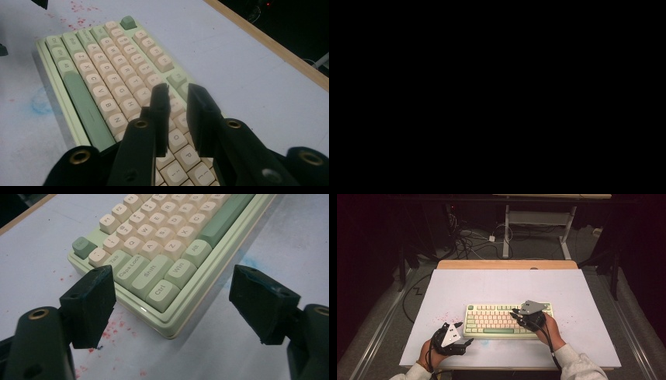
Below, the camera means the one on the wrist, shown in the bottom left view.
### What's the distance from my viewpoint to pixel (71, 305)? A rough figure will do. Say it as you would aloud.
seventy-two millimetres

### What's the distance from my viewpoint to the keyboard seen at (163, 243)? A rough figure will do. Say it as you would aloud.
one hundred fifty-two millimetres

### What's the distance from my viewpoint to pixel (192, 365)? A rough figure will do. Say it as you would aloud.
one hundred nineteen millimetres

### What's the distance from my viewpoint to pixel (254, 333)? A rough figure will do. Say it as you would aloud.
one hundred twenty millimetres

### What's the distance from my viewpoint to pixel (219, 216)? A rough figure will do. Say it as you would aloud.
one hundred fifty-two millimetres

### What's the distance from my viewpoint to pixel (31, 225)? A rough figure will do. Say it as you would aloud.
three hundred six millimetres

